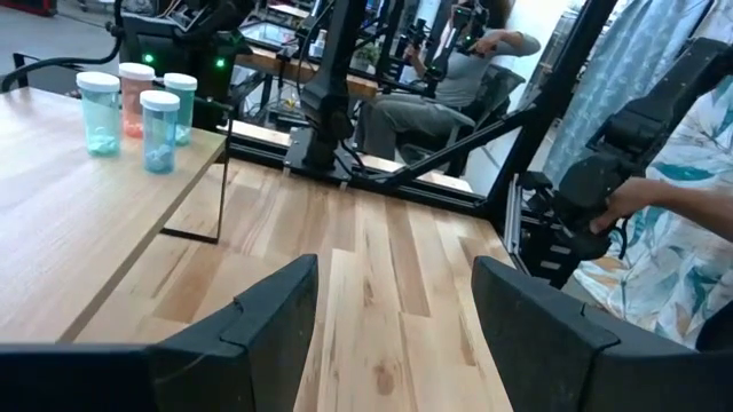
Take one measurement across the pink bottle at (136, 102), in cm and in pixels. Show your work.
Real size ≈ 6.6 cm
Edges: (136, 63), (136, 137)
Size in the image = 137 - 63 = 74 px
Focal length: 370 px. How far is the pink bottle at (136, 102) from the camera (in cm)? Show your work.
Depth = focal length * real size / size in the image = 370 * 6.6 / 74 = 33.0 cm
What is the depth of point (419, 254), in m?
0.584
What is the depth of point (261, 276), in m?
0.447
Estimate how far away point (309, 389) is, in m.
0.340
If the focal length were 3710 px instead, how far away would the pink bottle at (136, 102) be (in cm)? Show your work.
Depth = focal length * real size / size in the image = 3710 * 6.6 / 74 = 330.9 cm
